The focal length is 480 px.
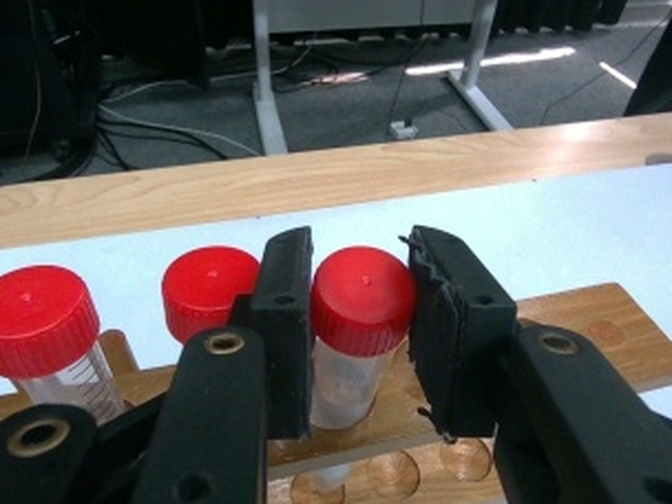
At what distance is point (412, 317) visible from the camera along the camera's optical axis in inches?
3.42

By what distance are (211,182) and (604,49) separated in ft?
7.574

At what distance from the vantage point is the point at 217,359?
0.064m

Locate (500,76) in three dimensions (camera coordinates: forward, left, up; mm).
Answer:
(1888, -638, 683)

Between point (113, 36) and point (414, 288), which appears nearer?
point (414, 288)

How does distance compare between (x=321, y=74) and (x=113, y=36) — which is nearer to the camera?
(x=113, y=36)

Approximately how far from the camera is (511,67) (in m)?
1.946

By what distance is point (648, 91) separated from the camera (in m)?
1.352

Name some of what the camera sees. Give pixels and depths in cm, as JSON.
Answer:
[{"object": "wooden rack", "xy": [609, 330], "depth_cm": 15.0}]

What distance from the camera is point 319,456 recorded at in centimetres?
11.2

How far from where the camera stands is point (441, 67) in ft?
6.306

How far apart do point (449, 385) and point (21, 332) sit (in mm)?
74

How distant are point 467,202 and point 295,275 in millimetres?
271

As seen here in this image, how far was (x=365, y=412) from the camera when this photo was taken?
0.394 feet

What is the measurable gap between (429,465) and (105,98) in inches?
71.37

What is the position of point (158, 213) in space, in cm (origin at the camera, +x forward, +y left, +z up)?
(33.4, 12.6, 2.7)

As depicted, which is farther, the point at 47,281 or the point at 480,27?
the point at 480,27

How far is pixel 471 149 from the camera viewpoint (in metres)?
0.414
